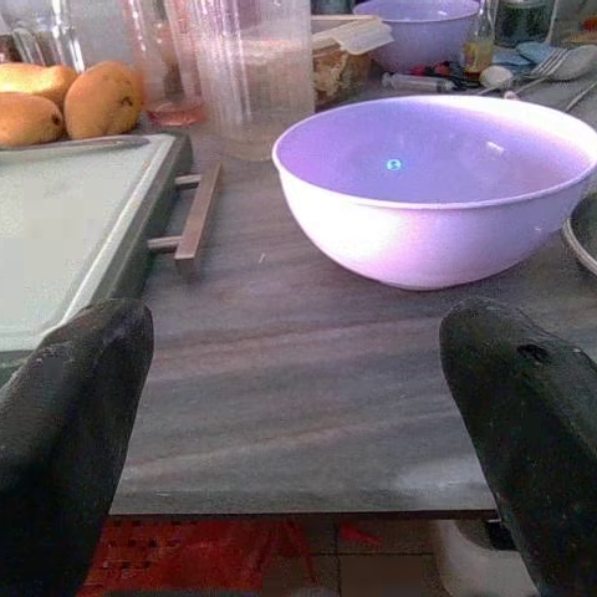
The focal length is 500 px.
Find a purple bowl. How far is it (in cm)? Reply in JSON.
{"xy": [437, 185], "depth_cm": 26.2}
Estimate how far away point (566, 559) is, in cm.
6.5
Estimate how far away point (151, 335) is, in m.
0.103
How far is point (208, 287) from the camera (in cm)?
25.4
